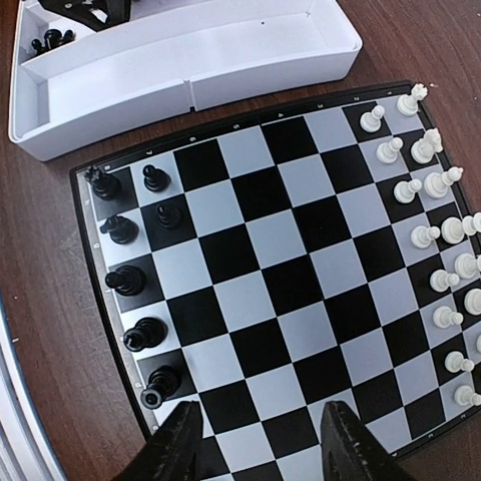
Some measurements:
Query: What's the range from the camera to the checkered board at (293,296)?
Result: roughly 21.2 cm
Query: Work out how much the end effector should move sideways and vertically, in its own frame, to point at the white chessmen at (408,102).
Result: right by 11.6 cm, then up by 9.0 cm
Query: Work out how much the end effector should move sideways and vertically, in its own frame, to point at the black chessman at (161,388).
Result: left by 5.5 cm, then down by 6.0 cm
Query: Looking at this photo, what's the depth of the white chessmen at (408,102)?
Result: roughly 23.3 cm
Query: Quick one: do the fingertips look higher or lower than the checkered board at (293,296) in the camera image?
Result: lower
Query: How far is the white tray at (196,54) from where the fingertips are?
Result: roughly 26.6 cm
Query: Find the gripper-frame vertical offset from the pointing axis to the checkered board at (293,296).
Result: down by 3.2 cm
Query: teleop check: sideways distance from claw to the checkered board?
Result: right by 2.1 cm
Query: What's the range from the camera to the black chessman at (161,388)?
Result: roughly 17.4 cm
